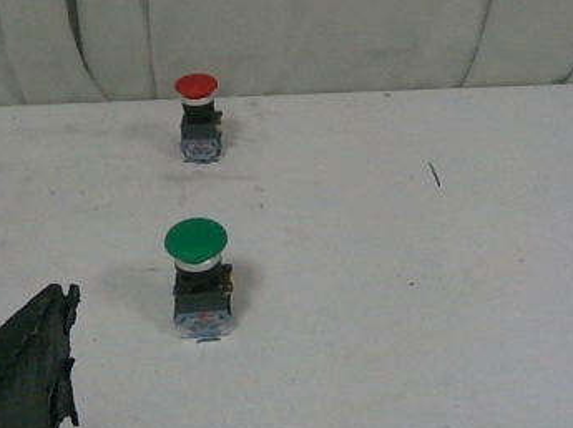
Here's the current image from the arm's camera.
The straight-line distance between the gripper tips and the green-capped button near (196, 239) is 302mm.
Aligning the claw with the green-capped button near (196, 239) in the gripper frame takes 48mm to the left and 181mm down.
